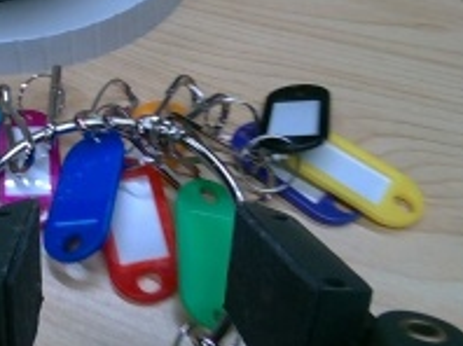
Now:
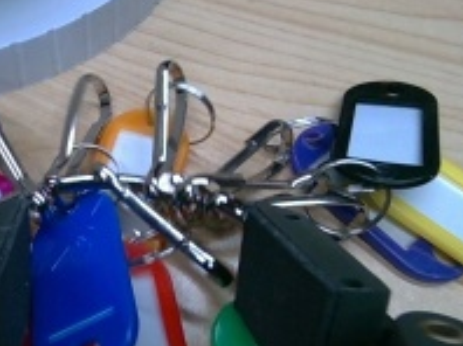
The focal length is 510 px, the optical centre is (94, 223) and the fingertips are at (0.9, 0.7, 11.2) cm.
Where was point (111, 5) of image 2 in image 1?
[134, 10]
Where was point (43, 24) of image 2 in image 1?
[88, 20]
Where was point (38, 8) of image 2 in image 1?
[86, 9]
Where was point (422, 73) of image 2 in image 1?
[357, 58]
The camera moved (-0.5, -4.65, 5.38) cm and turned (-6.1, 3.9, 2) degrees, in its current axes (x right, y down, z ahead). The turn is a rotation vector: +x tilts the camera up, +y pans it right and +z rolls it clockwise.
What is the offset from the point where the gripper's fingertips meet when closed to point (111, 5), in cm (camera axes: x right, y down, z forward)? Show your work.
Same point in image 1: (134, 10)
Lens distortion: small
Without the rotation = (134, 10) rotated by (6.1, -3.9, -2) degrees = (92, -57)
Shift in y = -57 − 5 = -62 px
Pixels from centre = -57 − 223 = -280 px
Depth = (focal length × move down − pixels from centre × move ahead) / shift = (510 × (-4.65) − (-280) × 5.38) / (-62) = (-2371.5 − (-1506.4)) / (-62) = -865.1 / (-62) = 14.0 cm
Right of the camera = (x − centre x) × depth / focal length = (111 − 94) × 14.0 / 510 = 0.5 cm
Down from the camera = (y − centre y) × depth / focal length = (5 − 223) × 14.0 / 510 = -6.0 cm
Offset = (right, down, depth) − fingertips = (0.5, -6.0, 14.0) − (0.9, 0.7, 11.2) = (-0.4, -6.7, 2.8) cm
If I closed now, would that point be between the fingertips? no
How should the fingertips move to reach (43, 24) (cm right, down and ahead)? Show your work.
Same point in image 1: (88, 20)
Lens distortion: small
Without the rotation = (88, 20) rotated by (6.1, -3.9, -2) degrees = (44, -46)
Shift in y = -46 − 24 = -70 px
Pixels from centre = -46 − 223 = -269 px
Depth = (focal length × move down − pixels from centre × move ahead) / shift = (510 × (-4.65) − (-269) × 5.38) / (-70) = (-2371.5 − (-1447.22)) / (-70) = -924.28 / (-70) = 13.2 cm
Right of the camera = (x − centre x) × depth / focal length = (43 − 94) × 13.2 / 510 = -1.3 cm
Down from the camera = (y − centre y) × depth / focal length = (24 − 223) × 13.2 / 510 = -5.2 cm
Offset = (right, down, depth) − fingertips = (-1.3, -5.2, 13.2) − (0.9, 0.7, 11.2) = (-2.2, -5.9, 2.0) cm
If I closed now, would that point be between the fingertips? no
